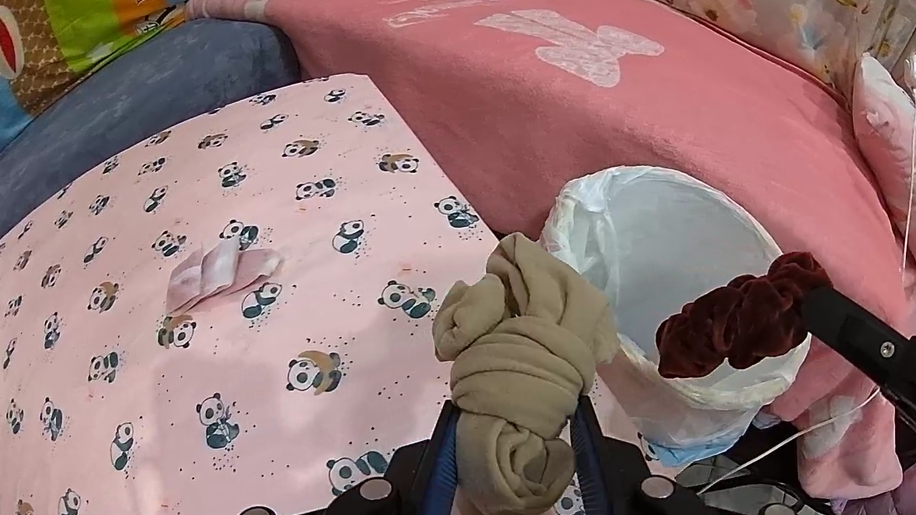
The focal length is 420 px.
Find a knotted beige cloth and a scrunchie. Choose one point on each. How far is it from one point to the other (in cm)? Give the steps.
Knotted beige cloth: at (526, 336), depth ~ 11.7 cm
Scrunchie: at (744, 321), depth ~ 13.1 cm
Difference across the image ~ 7.7 cm
Depth difference = 13.1 - 11.7 = 1.4 cm
Straight-line distance = sqrt(difference across the image**2 + depth difference**2) = sqrt(7.7**2 + 1.4**2) = 7.8 cm
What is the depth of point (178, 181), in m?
0.277
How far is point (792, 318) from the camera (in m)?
0.121
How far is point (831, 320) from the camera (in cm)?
10.7
